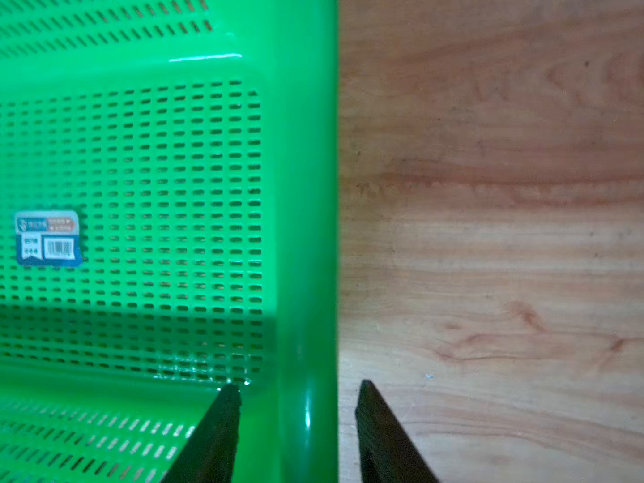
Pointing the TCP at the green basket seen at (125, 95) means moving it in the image up.
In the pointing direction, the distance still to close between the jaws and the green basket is 14.3 cm.
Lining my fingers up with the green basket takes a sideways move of 11.2 cm left.
